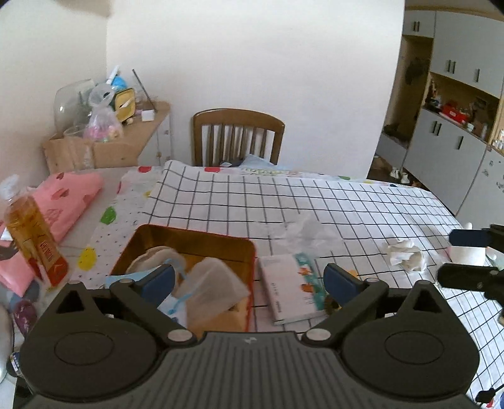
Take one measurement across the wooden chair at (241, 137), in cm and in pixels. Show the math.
Actual size ≈ 45.2 cm
Edges: (191, 137), (283, 137)
Apparent size = 283 − 191 = 92 px
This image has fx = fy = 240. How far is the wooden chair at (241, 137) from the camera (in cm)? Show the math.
Depth = focal length × actual size / apparent size = 240 × 45.2 / 92 = 117.9 cm
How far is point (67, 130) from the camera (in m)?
0.511
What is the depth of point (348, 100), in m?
1.158
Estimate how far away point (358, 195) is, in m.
0.593
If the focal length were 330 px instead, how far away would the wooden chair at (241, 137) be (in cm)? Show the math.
Depth = focal length × actual size / apparent size = 330 × 45.2 / 92 = 162.1 cm
